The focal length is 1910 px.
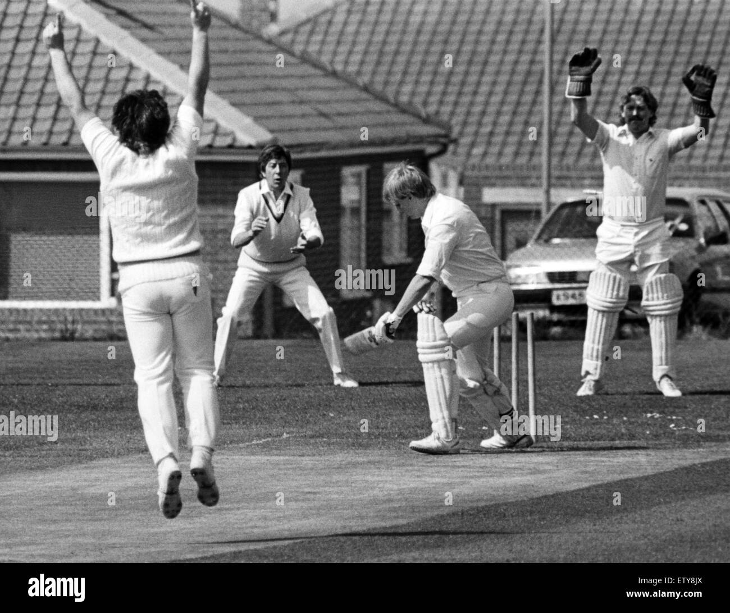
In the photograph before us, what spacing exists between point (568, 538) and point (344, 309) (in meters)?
15.7

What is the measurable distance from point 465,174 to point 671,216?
13.6m

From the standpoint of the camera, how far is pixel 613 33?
36.7m

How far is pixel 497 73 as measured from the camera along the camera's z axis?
3616 centimetres

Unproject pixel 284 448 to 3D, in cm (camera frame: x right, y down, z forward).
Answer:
(-49, 87, 1165)

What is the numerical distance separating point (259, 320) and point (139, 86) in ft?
10.6

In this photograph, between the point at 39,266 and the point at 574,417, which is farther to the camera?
the point at 39,266

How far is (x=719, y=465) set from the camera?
10.7 meters

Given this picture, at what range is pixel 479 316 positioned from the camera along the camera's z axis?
1086 centimetres

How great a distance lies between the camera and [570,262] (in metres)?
20.8

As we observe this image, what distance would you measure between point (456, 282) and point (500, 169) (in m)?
24.0

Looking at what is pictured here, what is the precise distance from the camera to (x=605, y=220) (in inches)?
554

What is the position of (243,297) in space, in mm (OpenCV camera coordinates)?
(-923, -71, 14570)

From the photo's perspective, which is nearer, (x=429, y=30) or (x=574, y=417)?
(x=574, y=417)

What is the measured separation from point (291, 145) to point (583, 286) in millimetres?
4194

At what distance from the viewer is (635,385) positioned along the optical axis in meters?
15.3

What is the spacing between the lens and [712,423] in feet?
41.9

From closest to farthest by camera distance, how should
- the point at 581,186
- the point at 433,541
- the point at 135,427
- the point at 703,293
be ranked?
the point at 433,541 < the point at 135,427 < the point at 703,293 < the point at 581,186

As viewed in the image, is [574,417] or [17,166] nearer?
[574,417]

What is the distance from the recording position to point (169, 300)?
8531mm

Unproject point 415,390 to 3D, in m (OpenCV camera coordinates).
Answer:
(0.39, 0.66, 14.95)

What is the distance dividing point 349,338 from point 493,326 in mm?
835

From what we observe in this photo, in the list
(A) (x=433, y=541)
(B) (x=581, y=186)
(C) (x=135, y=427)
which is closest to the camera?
(A) (x=433, y=541)
